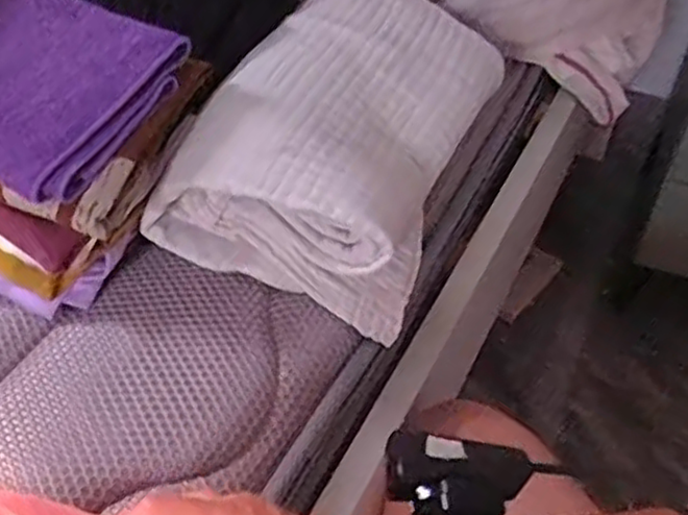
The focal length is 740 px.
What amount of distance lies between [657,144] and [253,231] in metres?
0.486

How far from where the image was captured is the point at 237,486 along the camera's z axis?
1.373 feet

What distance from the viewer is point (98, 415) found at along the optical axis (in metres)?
0.424

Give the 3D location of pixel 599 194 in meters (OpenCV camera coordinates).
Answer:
(0.283, -0.070, 0.844)

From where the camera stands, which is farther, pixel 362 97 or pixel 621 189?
pixel 621 189

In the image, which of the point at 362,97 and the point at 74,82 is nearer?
the point at 74,82

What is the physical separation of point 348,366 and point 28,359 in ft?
0.666

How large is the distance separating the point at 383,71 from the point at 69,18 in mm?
211

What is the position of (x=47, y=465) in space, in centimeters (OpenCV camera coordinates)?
(-16.3, 11.4, 40.0)

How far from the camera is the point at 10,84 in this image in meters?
0.431

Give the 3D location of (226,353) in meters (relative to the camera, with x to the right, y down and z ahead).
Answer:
(-0.074, 0.060, 0.462)

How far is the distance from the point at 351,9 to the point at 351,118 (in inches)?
4.01

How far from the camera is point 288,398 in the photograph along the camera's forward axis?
45.4 cm

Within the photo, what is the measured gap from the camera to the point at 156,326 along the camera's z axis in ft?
1.547

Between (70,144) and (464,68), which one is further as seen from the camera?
(464,68)

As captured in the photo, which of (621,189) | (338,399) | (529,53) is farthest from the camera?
(621,189)

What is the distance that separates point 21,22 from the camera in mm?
455

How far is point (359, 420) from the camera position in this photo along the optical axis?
479mm

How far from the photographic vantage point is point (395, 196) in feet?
1.665

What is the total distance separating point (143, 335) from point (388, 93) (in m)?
0.233

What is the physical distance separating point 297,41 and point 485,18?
18.5 cm

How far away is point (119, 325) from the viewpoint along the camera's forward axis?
0.469m

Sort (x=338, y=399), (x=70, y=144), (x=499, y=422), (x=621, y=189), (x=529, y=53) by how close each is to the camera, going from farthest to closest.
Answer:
1. (x=621, y=189)
2. (x=529, y=53)
3. (x=499, y=422)
4. (x=338, y=399)
5. (x=70, y=144)
